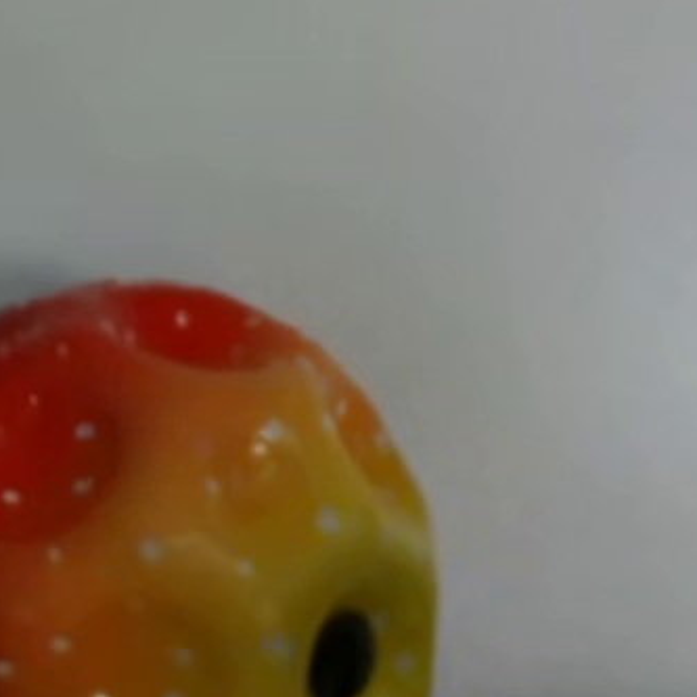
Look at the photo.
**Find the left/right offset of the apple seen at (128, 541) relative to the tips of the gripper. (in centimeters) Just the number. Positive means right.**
-1.2

